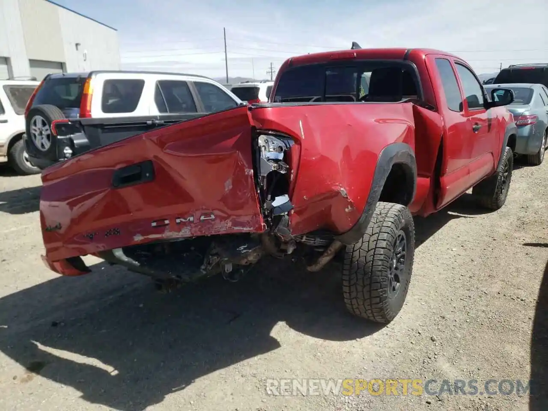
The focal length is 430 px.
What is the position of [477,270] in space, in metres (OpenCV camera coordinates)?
(1.93, 0.61, 4.07)

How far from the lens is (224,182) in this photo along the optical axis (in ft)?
7.20

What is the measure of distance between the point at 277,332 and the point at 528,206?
4797 millimetres

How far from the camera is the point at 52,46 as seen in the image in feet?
81.8

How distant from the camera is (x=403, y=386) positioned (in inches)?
100

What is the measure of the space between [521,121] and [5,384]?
8.85m

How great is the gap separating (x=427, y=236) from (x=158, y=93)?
470 centimetres

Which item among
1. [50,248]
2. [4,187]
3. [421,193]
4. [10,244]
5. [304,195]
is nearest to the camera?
[304,195]

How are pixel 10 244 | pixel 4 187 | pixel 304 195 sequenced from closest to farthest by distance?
1. pixel 304 195
2. pixel 10 244
3. pixel 4 187

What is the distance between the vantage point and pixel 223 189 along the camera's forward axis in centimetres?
220

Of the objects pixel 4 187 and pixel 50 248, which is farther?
pixel 4 187

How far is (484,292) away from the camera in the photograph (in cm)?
363

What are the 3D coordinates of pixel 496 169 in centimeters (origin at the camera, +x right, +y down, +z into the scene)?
(283, -46, 547)

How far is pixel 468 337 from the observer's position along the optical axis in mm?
2990

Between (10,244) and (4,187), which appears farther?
(4,187)

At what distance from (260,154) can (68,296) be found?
259 centimetres

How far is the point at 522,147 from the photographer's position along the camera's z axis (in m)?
8.45

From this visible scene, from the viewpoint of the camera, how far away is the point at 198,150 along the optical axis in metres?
2.24

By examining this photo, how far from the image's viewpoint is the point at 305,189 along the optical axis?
89.6 inches

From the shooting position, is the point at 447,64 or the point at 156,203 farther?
the point at 447,64

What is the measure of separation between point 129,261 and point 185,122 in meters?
0.94

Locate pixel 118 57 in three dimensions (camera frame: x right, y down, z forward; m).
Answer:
(-12.13, -11.56, 33.47)

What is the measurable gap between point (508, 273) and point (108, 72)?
588cm
